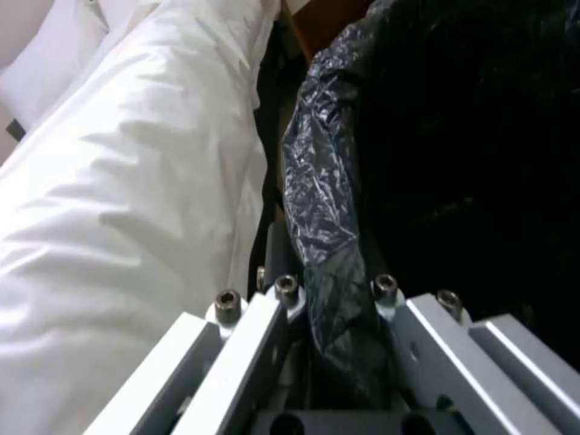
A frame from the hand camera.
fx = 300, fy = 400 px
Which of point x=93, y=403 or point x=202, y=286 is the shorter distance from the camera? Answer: point x=93, y=403
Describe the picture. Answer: A metal gripper is positioned at the edge of a shiny black plastic bag, next to what looks like a bed with white bedding.
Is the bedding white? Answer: Yes, it's white.
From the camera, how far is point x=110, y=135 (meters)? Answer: approx. 0.309 meters
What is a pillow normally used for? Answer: Resting your head on.
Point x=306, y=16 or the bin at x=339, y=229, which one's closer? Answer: the bin at x=339, y=229
